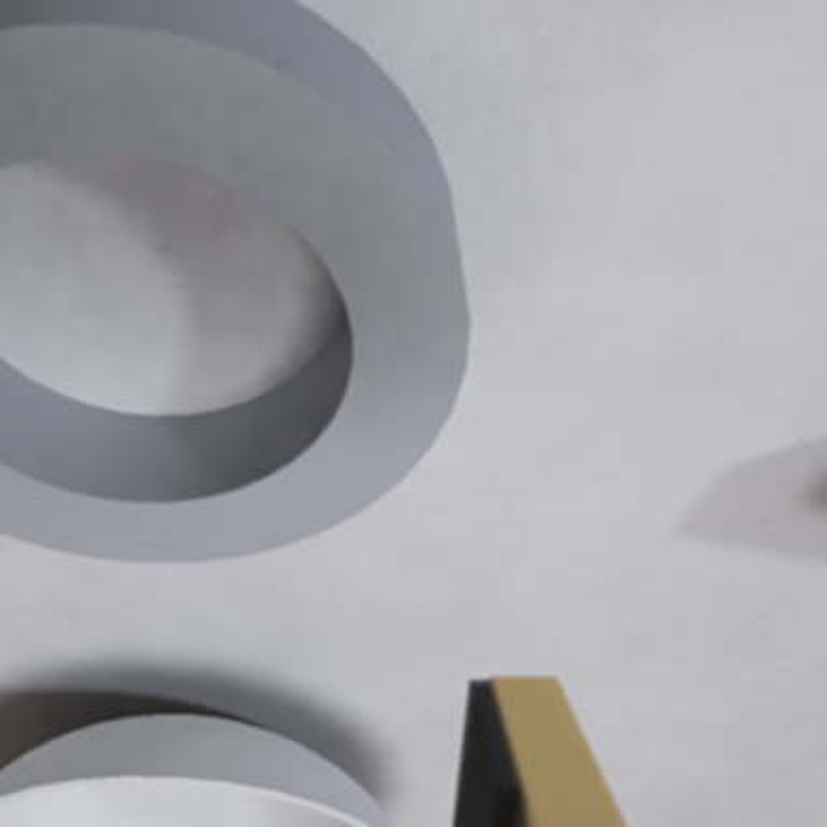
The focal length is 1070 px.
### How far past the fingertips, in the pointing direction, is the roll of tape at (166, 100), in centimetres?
Around 6.6 cm

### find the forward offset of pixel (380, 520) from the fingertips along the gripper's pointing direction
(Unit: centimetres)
Around 12.4 cm

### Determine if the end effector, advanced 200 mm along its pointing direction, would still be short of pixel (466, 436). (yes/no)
No

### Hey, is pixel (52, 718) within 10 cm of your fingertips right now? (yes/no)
No

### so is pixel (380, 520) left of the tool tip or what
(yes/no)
No

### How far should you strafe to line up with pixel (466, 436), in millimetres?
53 mm to the right

